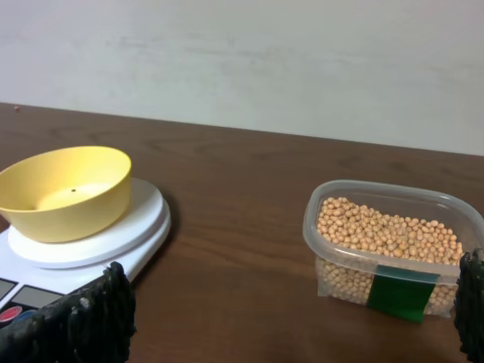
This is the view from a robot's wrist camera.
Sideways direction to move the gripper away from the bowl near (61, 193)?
right
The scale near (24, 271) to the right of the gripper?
no
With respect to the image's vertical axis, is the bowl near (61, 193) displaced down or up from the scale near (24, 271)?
up
